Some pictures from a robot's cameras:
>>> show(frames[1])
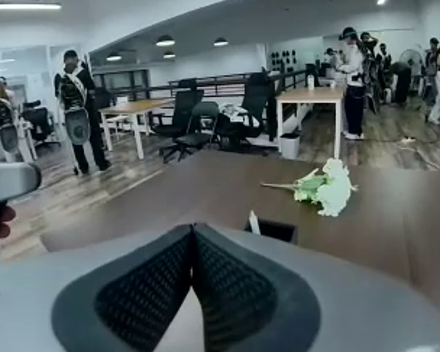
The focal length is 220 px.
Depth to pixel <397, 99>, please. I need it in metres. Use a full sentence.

Pixel <397, 99> has a depth from the camera of 4.23 meters.

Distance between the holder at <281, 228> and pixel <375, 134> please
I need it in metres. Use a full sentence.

The actual distance between the holder at <281, 228> and pixel <375, 134> is close to 3.47 meters.

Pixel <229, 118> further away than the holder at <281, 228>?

Yes.

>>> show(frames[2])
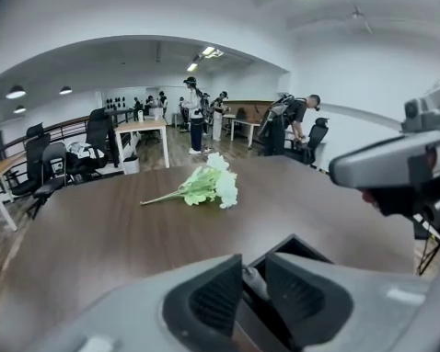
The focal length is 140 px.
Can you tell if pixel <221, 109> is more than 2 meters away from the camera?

Yes.

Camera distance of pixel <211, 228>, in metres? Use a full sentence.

Seen from the camera, pixel <211, 228> lies at a depth of 0.30 meters.

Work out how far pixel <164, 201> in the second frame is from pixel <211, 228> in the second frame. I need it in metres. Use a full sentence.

Measured in 3D, the distance from pixel <164, 201> in the second frame to pixel <211, 228> in the second frame is 0.17 meters.

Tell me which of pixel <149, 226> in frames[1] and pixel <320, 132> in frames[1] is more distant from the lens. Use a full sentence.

Of pixel <149, 226> in frames[1] and pixel <320, 132> in frames[1], the more distant from the viewpoint is pixel <320, 132> in frames[1].

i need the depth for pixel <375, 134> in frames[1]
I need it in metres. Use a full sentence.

Pixel <375, 134> in frames[1] sits 2.96 meters from the camera.

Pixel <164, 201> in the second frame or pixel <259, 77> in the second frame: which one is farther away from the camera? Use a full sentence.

Given pixel <164, 201> in the second frame and pixel <259, 77> in the second frame, the farther one from the lens is pixel <259, 77> in the second frame.

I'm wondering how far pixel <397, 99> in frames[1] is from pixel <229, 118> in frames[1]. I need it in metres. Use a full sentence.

The segment joining pixel <229, 118> in frames[1] and pixel <397, 99> in frames[1] has a length of 4.44 meters.

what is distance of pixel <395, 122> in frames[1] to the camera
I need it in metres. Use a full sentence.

Seen from the camera, pixel <395, 122> in frames[1] lies at a depth of 3.23 meters.

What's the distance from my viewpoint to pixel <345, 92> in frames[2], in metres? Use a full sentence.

Looking through the camera, pixel <345, 92> in frames[2] is about 1.73 meters away.

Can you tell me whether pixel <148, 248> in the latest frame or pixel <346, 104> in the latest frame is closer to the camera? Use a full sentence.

Of pixel <346, 104> in the latest frame and pixel <148, 248> in the latest frame, the one nearer the lens is pixel <148, 248> in the latest frame.

